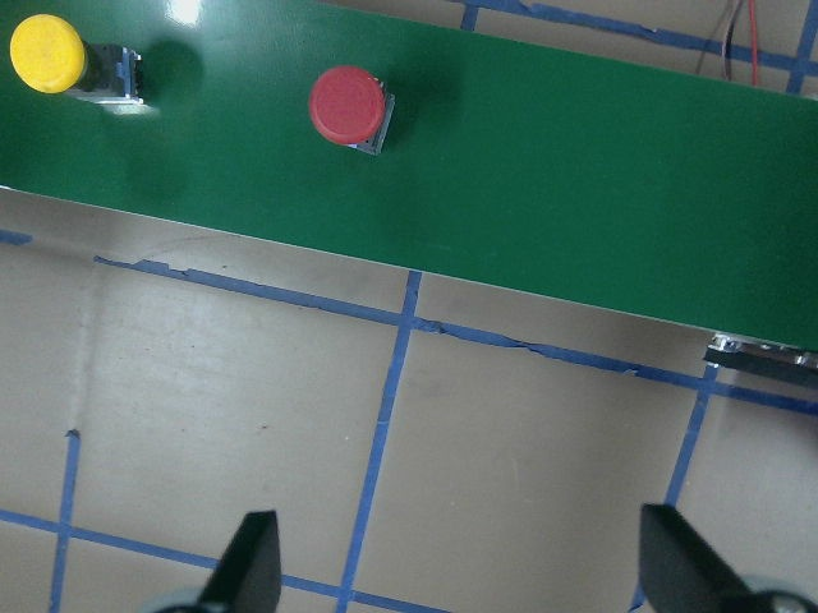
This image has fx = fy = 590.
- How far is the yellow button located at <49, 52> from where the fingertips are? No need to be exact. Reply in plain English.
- 31 cm in a straight line.
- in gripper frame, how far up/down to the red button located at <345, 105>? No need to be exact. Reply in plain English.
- It's 14 cm up in the gripper's frame.
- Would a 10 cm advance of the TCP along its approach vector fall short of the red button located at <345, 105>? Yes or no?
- Yes
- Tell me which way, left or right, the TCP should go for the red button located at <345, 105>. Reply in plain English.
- The red button located at <345, 105>? left.
